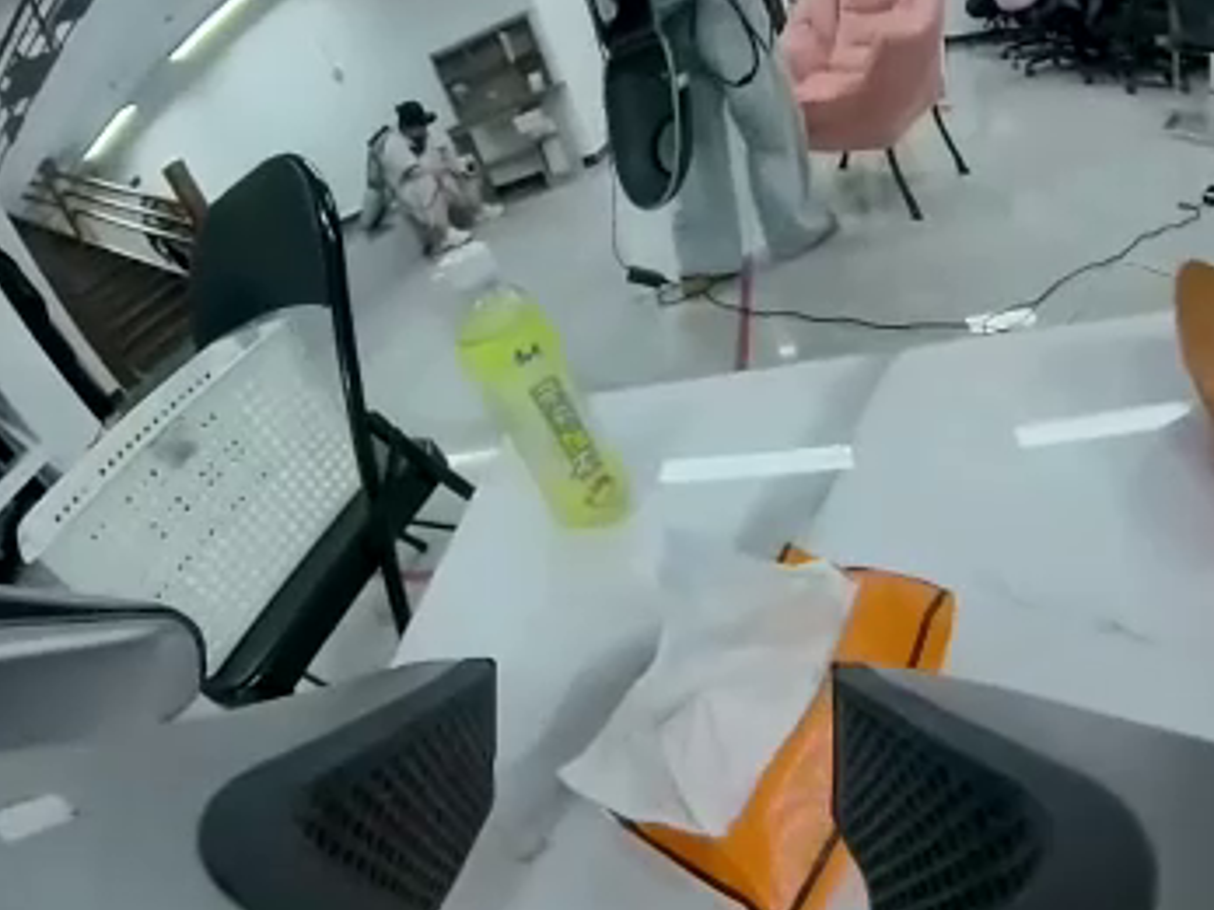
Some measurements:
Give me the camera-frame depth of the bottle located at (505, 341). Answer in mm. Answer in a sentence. The distance between the lens and the bottle located at (505, 341) is 295 mm.
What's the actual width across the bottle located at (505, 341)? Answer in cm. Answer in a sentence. The bottle located at (505, 341) is roughly 5.2 cm across.
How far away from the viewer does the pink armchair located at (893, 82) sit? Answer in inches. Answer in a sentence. The pink armchair located at (893, 82) appears at a camera distance of 55.3 in.
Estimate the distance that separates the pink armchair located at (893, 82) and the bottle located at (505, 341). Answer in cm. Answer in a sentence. Taking depth into account, the pink armchair located at (893, 82) and the bottle located at (505, 341) are 167.9 cm apart.
